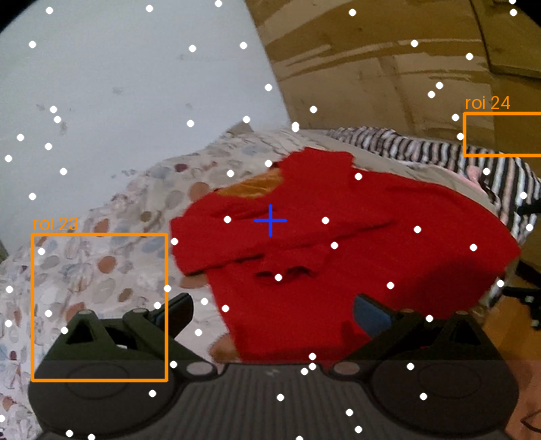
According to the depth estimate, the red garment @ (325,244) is 0.334 m from the camera.
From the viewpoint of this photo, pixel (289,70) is 1.299 m away.
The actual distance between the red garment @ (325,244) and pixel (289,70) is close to 1.405 m.
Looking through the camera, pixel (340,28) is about 0.792 m away.
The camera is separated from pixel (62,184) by 1.137 m.
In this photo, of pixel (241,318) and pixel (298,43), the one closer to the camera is pixel (241,318).
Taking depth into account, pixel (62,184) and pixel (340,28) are 1.757 m apart.
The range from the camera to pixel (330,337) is 0.233 m.
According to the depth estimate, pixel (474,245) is 0.235 m from the camera.
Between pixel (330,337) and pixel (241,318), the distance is 0.109 m.
